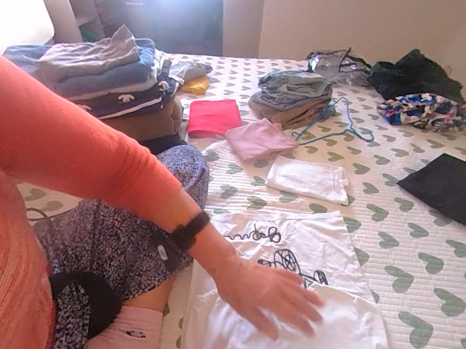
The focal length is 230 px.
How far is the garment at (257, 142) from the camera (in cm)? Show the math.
Endpoints: (225, 135), (298, 145)
Real span ≈ 23.8 cm
Apparent span = √((298 - 225)² + (145 - 135)²) = 74 px
Distance from the camera = focal length × real span / apparent span = 230 × 23.8 / 74 = 74.0 cm
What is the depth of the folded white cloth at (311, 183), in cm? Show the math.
Endpoints: (270, 169), (347, 186)
Real span ≈ 21.9 cm
Apparent span = √((347 - 270)² + (186 - 169)²) = 79 px
Distance from the camera = focal length × real span / apparent span = 230 × 21.9 / 79 = 63.8 cm
